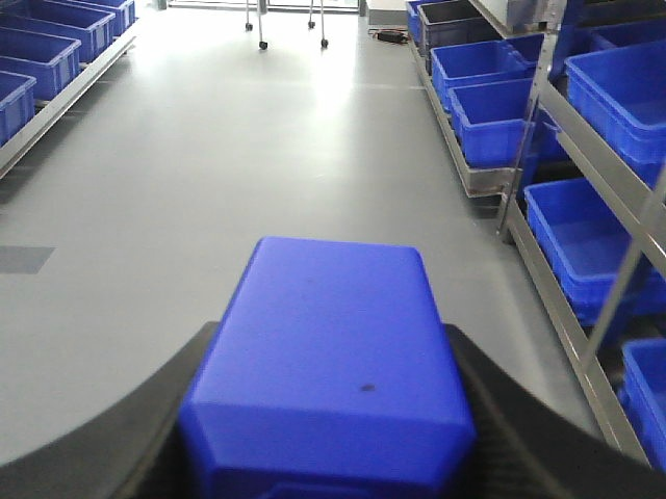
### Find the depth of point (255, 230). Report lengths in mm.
1865 mm

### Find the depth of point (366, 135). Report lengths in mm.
2506 mm

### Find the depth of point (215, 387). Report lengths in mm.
85 mm

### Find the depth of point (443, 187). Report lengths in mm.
2114 mm

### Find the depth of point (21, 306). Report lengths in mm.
1539 mm

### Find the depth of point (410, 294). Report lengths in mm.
114 mm

